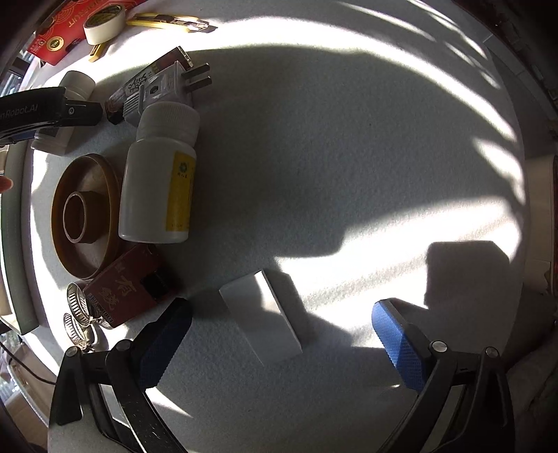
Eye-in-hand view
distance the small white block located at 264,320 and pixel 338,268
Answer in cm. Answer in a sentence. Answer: The Euclidean distance from the small white block located at 264,320 to pixel 338,268 measures 4.9 cm.
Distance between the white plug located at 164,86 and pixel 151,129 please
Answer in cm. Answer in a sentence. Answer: A straight line from the white plug located at 164,86 to pixel 151,129 would be 4.0 cm long.
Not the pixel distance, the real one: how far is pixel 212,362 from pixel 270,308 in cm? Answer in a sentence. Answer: The actual distance between pixel 212,362 and pixel 270,308 is close to 5.7 cm.
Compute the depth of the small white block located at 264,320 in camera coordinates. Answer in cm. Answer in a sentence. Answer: The camera's distance to the small white block located at 264,320 comes out to 11.2 cm.
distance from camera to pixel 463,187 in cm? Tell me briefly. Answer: Looking through the camera, pixel 463,187 is about 10.7 cm away.
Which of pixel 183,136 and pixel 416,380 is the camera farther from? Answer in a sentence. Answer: Out of pixel 183,136 and pixel 416,380, the one further from the camera is pixel 183,136.
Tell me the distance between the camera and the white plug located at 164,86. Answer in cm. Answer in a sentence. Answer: The white plug located at 164,86 is at a depth of 8.4 cm.
